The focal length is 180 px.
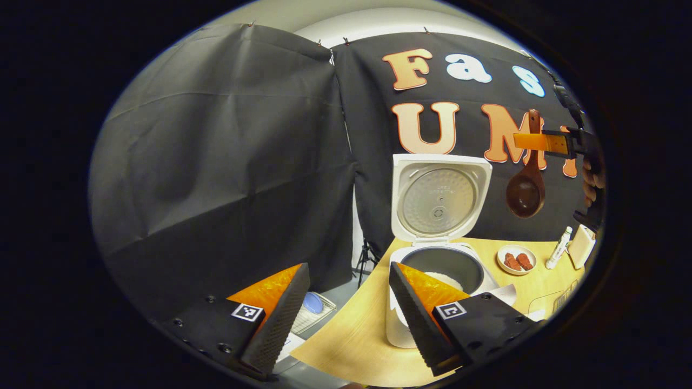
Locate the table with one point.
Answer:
(357, 337)

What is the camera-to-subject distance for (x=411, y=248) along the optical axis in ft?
1.355

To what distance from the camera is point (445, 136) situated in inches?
26.66

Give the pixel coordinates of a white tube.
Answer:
(557, 248)

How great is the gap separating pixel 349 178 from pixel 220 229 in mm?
794

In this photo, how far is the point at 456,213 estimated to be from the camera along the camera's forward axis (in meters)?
0.372

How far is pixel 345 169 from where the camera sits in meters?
1.003

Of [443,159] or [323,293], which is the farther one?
[323,293]

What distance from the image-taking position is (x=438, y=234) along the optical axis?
0.413 meters

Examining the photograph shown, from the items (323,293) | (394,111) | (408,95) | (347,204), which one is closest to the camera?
(408,95)

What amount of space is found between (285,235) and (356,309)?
1.369ft

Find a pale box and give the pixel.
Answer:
[581, 246]

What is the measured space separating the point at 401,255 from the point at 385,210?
710 mm

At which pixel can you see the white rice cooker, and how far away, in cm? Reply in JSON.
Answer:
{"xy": [440, 270], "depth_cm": 40.2}

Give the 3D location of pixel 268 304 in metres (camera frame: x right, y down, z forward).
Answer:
(-0.045, 0.073, 0.075)

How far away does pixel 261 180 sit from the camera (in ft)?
1.702

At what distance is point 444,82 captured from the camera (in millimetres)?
567

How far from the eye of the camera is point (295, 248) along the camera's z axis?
2.279 ft

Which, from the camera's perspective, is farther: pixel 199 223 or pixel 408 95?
pixel 408 95

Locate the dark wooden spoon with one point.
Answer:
[525,192]

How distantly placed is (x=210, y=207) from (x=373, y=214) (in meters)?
0.952

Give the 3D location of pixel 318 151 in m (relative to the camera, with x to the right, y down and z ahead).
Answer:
(-0.132, -0.242, 0.788)
